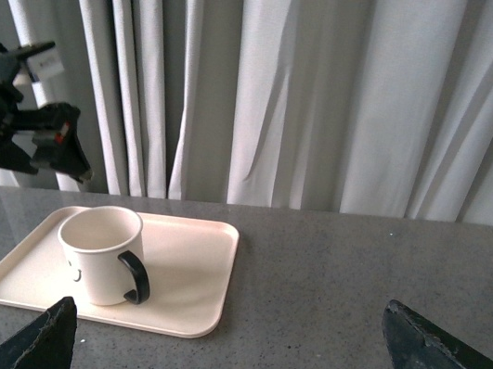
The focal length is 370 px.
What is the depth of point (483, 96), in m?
0.453
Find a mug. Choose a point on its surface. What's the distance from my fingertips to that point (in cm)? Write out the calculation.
Where the fingertips would meet: pixel (229, 309), depth ≈ 10.0 cm
Mug: pixel (99, 236), depth ≈ 45.7 cm
Ahead = object depth - fingertip depth = 45.7 - 10.0 = 35.7 cm
Right of the fingertips ≈ -13.2 cm
Down from the fingertips ≈ -1.0 cm
Distance = √(ahead² + right² + down²) = √(35.7² + (-13.2)² + (-1.0)²) = 38.1 cm
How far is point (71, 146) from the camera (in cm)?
35.5
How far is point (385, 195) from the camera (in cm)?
56.7
